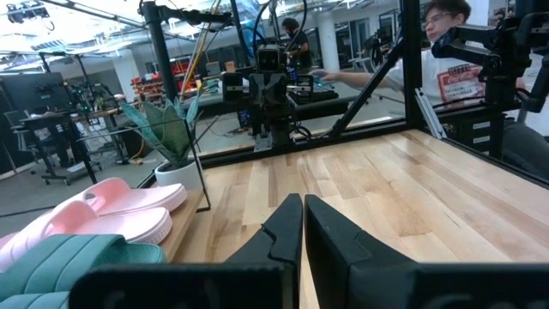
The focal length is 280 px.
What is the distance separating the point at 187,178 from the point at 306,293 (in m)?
0.350

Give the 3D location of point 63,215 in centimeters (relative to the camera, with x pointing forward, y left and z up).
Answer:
(39.1, 30.3, -8.2)

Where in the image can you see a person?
[468, 79]

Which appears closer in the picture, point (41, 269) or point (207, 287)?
point (207, 287)

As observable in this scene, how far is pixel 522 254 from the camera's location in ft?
0.870

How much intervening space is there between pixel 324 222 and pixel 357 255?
0.019m

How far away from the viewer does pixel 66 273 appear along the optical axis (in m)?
0.256

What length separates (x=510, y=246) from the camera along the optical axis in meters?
0.277

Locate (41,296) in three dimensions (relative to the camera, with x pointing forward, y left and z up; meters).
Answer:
(0.230, 0.197, -0.116)

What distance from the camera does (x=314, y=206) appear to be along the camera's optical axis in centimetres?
9.1

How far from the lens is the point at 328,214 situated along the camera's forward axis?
3.36 inches

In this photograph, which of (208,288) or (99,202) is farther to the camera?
(99,202)

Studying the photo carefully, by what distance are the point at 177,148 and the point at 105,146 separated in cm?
364.5

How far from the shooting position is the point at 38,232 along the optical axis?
0.358m

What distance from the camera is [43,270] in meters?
0.261

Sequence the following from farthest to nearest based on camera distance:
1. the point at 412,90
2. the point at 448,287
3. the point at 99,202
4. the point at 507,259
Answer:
the point at 412,90
the point at 99,202
the point at 507,259
the point at 448,287

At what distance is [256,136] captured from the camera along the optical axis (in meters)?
0.770

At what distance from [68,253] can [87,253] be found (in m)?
0.021
